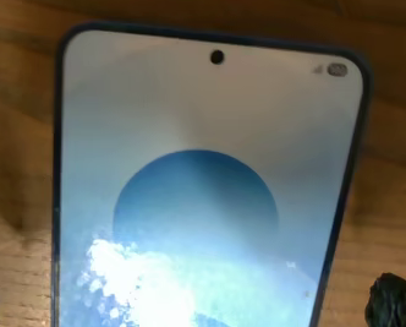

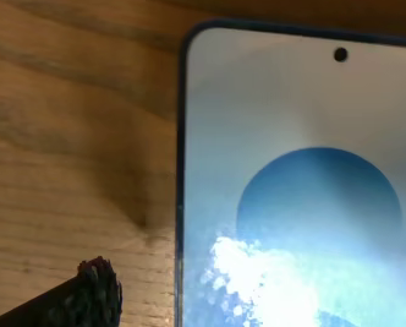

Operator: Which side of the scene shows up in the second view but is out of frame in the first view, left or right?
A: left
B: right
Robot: A: left
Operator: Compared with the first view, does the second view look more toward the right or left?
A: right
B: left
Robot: B: left
